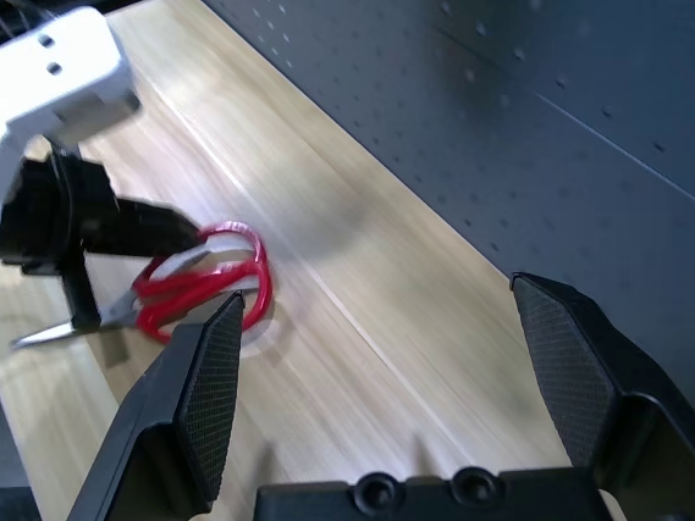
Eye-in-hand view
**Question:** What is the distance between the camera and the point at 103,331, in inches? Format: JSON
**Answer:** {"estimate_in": 11.7}

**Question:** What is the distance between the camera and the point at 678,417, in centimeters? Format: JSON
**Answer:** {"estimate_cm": 7.2}

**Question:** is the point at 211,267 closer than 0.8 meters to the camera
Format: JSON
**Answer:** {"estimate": true}

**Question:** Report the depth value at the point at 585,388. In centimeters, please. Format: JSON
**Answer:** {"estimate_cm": 8.8}

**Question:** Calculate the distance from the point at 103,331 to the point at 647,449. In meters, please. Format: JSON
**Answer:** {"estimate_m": 0.298}

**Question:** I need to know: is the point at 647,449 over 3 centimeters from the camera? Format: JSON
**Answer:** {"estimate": true}

